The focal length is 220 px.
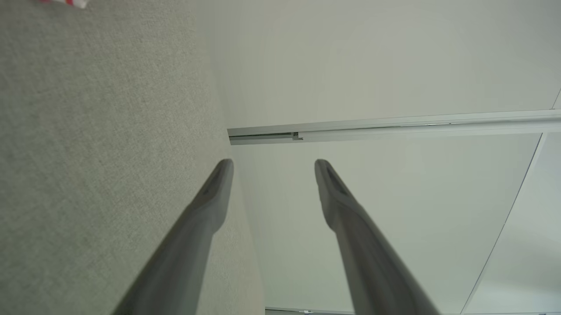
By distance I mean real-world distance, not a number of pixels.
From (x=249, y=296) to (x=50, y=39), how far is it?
51.2cm

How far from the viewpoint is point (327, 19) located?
552mm

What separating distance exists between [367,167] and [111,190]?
732 millimetres

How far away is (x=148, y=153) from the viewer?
18.9 centimetres

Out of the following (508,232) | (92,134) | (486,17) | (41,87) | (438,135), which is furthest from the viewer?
(508,232)

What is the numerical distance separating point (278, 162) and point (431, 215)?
0.62 metres

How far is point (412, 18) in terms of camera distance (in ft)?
1.78

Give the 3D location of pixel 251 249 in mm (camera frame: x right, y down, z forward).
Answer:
(-66, 230, 506)

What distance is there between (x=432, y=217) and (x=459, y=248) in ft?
0.75

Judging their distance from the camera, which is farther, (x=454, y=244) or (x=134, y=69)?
(x=454, y=244)

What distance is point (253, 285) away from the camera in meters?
0.50

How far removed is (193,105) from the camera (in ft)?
0.91

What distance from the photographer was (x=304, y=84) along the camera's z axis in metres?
0.63

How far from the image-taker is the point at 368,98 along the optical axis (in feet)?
2.11

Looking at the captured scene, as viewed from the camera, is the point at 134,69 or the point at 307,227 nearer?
the point at 134,69

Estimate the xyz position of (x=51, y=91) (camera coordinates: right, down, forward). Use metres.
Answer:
(-0.130, -0.035, 0.117)

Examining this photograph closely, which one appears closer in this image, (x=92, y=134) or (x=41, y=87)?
(x=41, y=87)

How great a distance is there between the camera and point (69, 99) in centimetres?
12.6

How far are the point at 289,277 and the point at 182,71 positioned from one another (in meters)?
1.07

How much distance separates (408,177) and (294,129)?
434 millimetres

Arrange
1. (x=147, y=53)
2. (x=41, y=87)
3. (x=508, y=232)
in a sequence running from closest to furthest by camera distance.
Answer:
(x=41, y=87)
(x=147, y=53)
(x=508, y=232)

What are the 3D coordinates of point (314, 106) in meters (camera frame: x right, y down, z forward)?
(0.108, -0.141, 0.664)

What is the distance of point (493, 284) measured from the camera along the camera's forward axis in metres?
0.92
